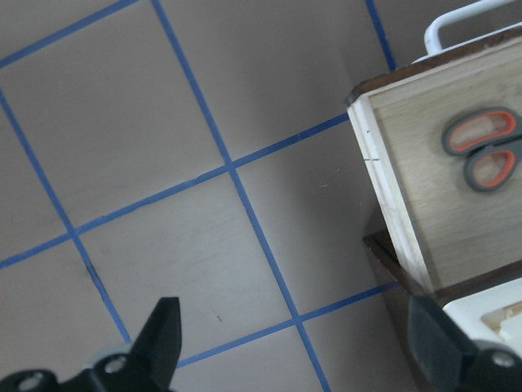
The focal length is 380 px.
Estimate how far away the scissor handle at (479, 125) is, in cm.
38.0
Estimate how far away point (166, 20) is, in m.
0.485
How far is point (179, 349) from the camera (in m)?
0.144
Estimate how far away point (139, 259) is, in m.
0.530
